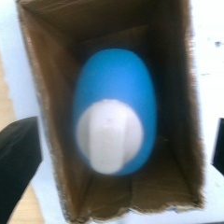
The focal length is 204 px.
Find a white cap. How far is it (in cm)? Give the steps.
Position in the image: (114, 116)
Edges: (86, 109), (131, 158)
Span in the image = sqrt((131 - 86)^2 + (158 - 109)^2) = 67 px
Actual span ≈ 3.2 cm
Depth = focal length * actual span / span in the image = 204 * 3.2 / 67 = 9.7 cm
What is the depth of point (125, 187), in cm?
15.8
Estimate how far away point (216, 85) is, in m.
0.271
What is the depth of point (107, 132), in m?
0.092
